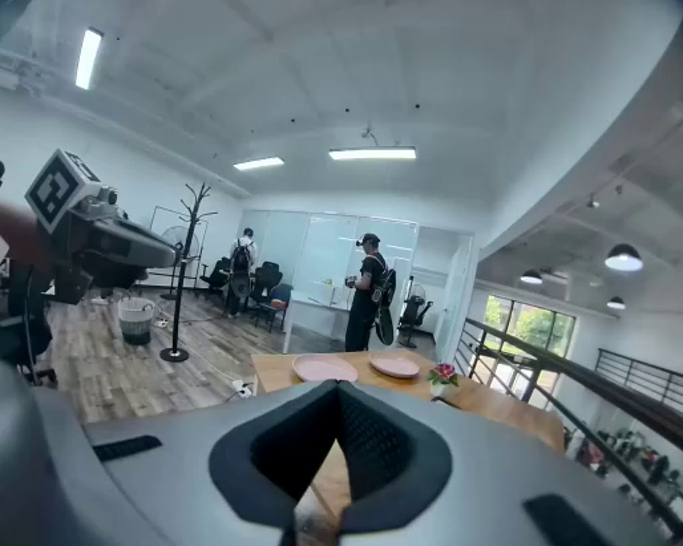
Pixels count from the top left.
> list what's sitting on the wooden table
Two pink plates and a small potted flower.
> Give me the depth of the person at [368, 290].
The camera is 2.2 m from the person at [368, 290].
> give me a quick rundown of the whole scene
It's a bright indoor space with white walls, glass partitions and a wood-look floor, seen past a gripper in the foreground. Two people stand further back, and a railing on the right overlooks a lower level with big windows.
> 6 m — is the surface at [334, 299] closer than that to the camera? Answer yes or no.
yes
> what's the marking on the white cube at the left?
It has a black and white square pattern that looks like a fiducial marker.
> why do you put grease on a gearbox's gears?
It cuts friction and wear between the teeth as they mesh.
